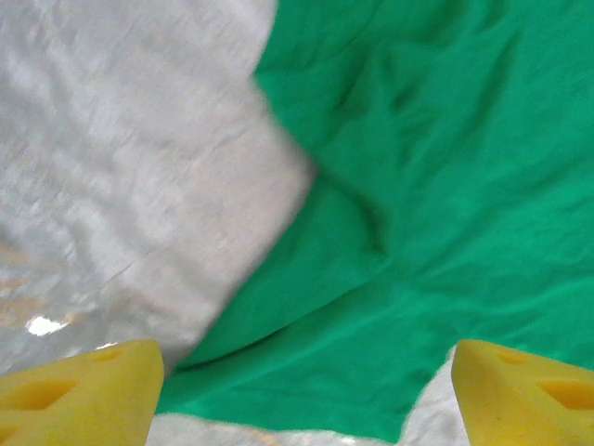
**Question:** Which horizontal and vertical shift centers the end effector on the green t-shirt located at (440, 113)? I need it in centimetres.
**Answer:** 8.6 centimeters right / 3.5 centimeters up

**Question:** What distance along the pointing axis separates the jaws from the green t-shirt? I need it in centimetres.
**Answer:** 17.3 centimeters

